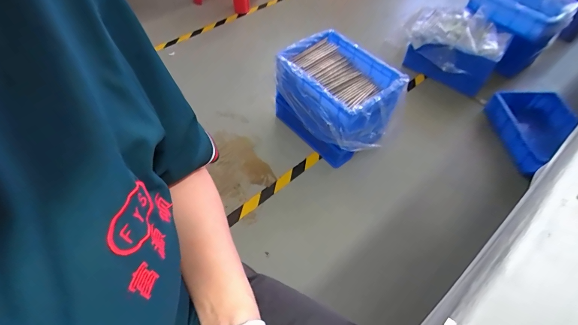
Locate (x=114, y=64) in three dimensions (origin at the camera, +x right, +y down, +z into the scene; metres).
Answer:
(-0.108, -0.060, 0.196)

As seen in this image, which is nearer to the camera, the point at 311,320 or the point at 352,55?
the point at 311,320

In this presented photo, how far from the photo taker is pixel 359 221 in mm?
1533

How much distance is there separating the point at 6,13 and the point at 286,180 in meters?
1.074

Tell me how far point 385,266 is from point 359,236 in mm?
180

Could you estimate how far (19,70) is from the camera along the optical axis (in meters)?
0.150

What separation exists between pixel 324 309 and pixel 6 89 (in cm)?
43.2

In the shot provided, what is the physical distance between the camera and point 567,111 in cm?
123.3

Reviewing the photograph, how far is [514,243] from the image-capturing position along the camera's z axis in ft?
0.982

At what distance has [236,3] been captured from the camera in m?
1.692

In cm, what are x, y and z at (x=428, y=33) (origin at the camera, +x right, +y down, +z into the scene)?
(59.7, -55.1, 135.3)

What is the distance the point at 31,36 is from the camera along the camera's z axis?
155 millimetres

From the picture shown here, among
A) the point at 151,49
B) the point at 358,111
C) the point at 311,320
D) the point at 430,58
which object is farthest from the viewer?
the point at 430,58

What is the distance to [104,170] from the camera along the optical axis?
17.3cm

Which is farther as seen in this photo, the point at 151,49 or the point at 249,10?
the point at 249,10

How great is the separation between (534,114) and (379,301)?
3.531 ft

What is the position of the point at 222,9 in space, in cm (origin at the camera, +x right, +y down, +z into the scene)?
(-36.6, -83.9, 173.5)

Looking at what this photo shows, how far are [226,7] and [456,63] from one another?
1192 millimetres

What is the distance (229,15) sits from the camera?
173.0 cm

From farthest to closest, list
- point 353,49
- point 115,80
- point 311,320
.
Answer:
point 353,49 > point 311,320 > point 115,80

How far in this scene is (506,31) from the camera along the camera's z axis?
1.353 metres

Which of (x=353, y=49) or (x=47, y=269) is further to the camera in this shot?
(x=353, y=49)

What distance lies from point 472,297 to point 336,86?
107.3 centimetres
